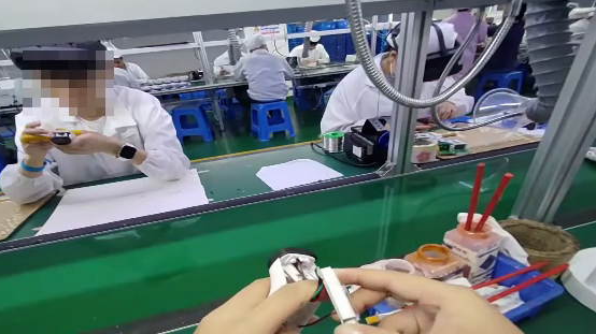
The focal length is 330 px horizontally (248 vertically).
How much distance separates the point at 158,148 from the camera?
3.032 feet

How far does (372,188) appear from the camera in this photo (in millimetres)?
1072

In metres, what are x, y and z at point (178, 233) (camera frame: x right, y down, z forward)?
(-0.286, 0.211, 0.758)

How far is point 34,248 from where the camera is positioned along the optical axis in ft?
2.041

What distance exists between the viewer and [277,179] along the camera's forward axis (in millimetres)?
899

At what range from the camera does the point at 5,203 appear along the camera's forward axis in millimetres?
873

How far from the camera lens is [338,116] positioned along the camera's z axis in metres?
1.362

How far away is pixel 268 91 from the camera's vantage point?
368.1cm

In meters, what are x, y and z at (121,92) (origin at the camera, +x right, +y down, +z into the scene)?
(-0.494, -0.273, 0.927)

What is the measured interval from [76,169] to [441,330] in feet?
3.581

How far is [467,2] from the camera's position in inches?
26.34

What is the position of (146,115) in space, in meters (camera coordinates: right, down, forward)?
(-0.429, -0.191, 0.937)

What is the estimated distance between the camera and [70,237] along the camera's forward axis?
2.154 feet
